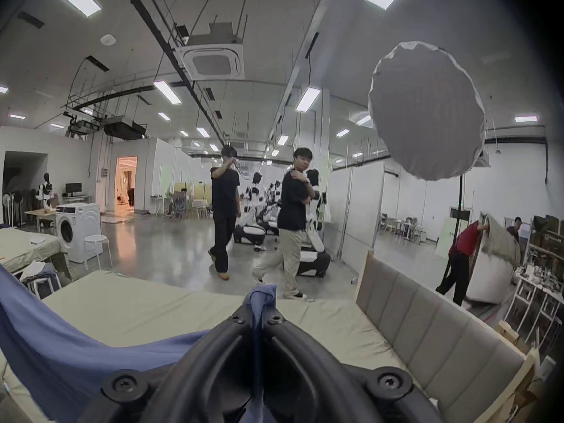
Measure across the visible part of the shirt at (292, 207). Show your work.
Real span ≈ 53.1 cm
Opposite edges: (290, 230), (296, 179)
Span in the image = √((296 − 290)² + (230 − 179)²) = 51 px
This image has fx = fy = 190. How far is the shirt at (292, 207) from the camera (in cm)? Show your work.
Depth = focal length × real span ÷ span in the image = 190 × 53.1 ÷ 51 = 197.8 cm
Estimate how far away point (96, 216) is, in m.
2.282
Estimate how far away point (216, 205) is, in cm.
246.4
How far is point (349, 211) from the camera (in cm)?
320.8
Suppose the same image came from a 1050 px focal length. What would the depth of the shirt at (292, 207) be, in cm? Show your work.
Depth = focal length × real span ÷ span in the image = 1050 × 53.1 ÷ 51 = 1093.2 cm
